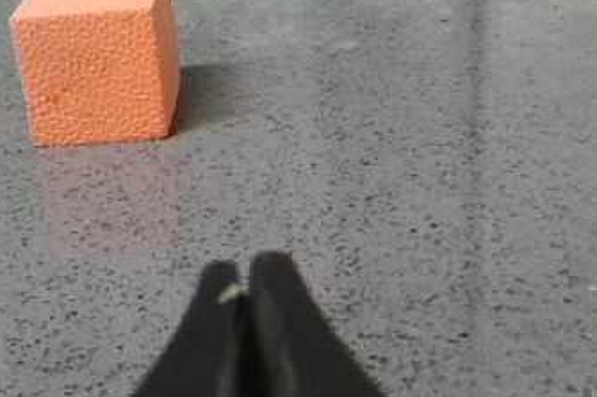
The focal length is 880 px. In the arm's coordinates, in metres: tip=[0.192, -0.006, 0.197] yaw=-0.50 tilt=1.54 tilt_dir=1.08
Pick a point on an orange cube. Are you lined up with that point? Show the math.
Orange cube: pixel (93, 32)
Where the gripper would land if lowered straight down: below the picture
Error right in the picture ≈ -0.072 m
Error up in the picture ≈ 0.244 m
Picture right, in the arm's axes = (cos(yaw), sin(yaw)) = (cos(-0.50), sin(-0.50)) = (0.878, -0.479)
Picture up, in the arm's axes = (-sin(yaw), cos(yaw)) = (0.479, 0.878)
Move = error right × picture right + error up × picture up = -0.072 × (0.878, -0.479) + 0.244 × (0.479, 0.878) = (0.054, 0.249) m
Target = tip + move = (0.192, -0.006) + (0.054, 0.249) = (0.246, 0.243) m
Length of the move = √(0.054² + 0.249²) = 0.255 m
Lined up (within 0.02 m)? 0.255 ≥ 0.02, so no
